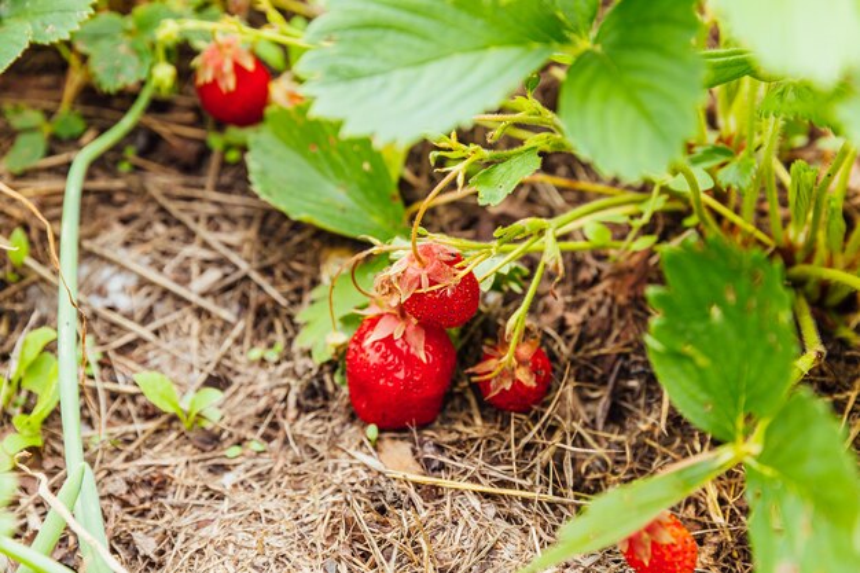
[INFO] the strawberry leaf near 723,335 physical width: 2.1 in
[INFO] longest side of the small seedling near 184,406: 1.3 in
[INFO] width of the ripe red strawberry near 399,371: 1.4 in
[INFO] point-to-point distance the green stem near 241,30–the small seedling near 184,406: 5.3 in
